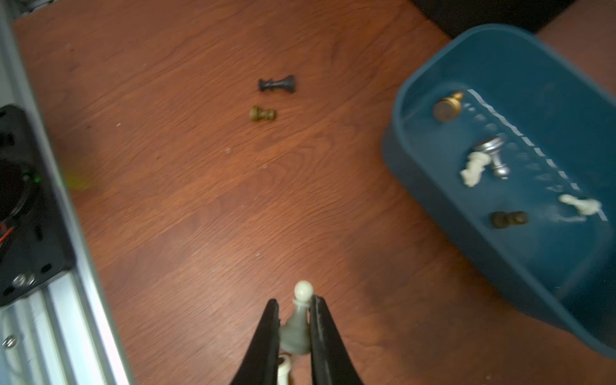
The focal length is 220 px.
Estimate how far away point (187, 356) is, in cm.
19.9
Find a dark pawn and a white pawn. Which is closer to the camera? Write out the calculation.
Dark pawn: pixel (287, 83), depth ≈ 25.4 cm
White pawn: pixel (296, 329), depth ≈ 8.8 cm
Comparison: 8.8 < 25.4
Answer: white pawn
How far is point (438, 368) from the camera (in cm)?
19.7
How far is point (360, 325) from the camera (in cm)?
20.5
